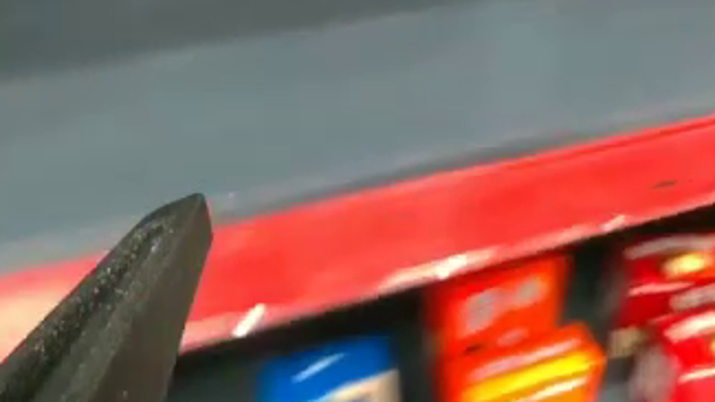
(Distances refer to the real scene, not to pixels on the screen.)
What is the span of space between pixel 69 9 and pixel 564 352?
0.377m

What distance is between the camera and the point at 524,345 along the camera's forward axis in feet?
1.705

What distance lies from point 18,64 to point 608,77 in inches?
10.98

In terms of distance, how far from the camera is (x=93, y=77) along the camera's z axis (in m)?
0.362

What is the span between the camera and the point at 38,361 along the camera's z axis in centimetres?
8.7

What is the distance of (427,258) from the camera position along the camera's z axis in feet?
0.994

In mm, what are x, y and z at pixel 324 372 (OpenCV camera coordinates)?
(-27, 131, 560)

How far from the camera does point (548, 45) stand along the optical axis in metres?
0.364

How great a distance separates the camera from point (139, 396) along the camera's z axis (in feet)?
0.320

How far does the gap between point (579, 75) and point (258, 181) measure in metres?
0.158

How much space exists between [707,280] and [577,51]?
1.230 feet

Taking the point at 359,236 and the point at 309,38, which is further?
the point at 309,38

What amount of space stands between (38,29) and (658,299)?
0.526 meters

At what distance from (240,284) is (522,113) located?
14.0cm

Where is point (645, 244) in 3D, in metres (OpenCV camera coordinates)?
(0.259, 0.039, 0.650)

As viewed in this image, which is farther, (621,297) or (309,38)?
(621,297)

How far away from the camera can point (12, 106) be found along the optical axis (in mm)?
347

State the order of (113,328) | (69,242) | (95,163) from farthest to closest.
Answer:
(95,163)
(69,242)
(113,328)

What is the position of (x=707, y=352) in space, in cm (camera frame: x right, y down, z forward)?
(28.8, 12.5, 58.2)

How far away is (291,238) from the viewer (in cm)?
28.6

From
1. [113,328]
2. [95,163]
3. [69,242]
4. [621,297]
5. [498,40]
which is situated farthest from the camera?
[621,297]

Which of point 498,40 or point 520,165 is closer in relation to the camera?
point 520,165

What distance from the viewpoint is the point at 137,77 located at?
0.360 metres
